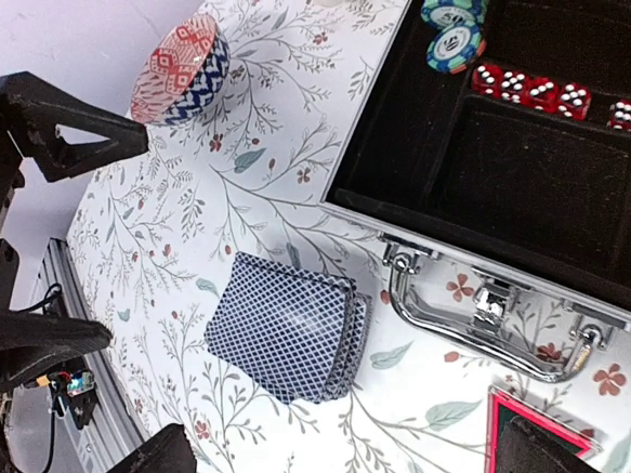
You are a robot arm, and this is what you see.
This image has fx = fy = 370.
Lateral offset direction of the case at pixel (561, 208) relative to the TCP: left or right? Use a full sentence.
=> The lateral correction needed for the case at pixel (561, 208) is to the right.
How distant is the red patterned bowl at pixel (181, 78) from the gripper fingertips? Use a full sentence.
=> The gap from the gripper tips to the red patterned bowl at pixel (181, 78) is around 37.0 cm.
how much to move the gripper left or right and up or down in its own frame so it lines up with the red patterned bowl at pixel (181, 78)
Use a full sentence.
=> To center the red patterned bowl at pixel (181, 78) on the tool axis, the gripper moves 16.4 cm to the left and 11.5 cm up.
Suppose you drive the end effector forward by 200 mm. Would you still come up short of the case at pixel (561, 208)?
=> no
